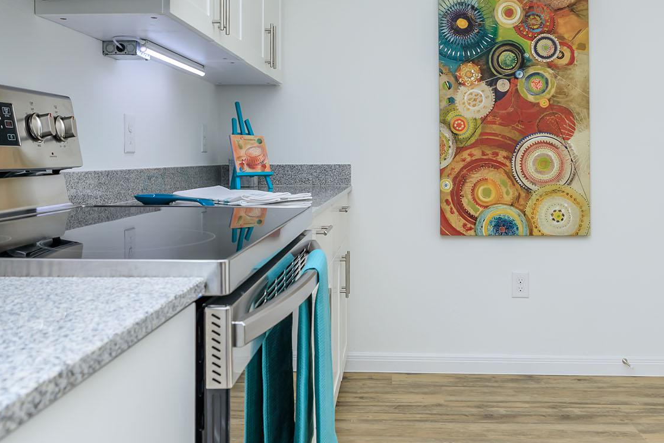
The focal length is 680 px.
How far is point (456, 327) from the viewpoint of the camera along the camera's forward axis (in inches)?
126

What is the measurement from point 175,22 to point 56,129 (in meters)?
0.38

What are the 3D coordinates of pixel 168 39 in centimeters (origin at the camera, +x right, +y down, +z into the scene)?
(-48, -54, 200)

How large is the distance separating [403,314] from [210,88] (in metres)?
1.37

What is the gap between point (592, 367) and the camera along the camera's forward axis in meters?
3.13

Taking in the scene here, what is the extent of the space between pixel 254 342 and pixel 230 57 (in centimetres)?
149

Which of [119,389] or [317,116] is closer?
[119,389]

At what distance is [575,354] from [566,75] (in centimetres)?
128

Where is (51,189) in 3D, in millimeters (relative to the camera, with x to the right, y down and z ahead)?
(-652, -79, 1631)

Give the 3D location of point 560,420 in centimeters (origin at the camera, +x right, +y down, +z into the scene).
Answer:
(87, 74, 260)

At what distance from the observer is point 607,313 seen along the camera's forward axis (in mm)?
3117

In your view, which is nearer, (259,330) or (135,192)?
(259,330)

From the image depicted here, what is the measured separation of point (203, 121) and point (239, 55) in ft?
2.51

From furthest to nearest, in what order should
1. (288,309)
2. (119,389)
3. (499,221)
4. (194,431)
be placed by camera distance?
(499,221) > (288,309) > (194,431) > (119,389)

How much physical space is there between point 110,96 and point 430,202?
5.32 ft

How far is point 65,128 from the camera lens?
168cm

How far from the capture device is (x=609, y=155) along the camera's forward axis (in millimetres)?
3045

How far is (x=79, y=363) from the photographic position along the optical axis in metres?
0.55

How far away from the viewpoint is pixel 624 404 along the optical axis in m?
2.75

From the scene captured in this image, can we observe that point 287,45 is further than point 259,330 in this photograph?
Yes

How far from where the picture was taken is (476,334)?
10.5 feet

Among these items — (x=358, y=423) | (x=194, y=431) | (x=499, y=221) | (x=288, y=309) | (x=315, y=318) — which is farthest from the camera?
(x=499, y=221)

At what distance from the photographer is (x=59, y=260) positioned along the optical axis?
0.89 metres
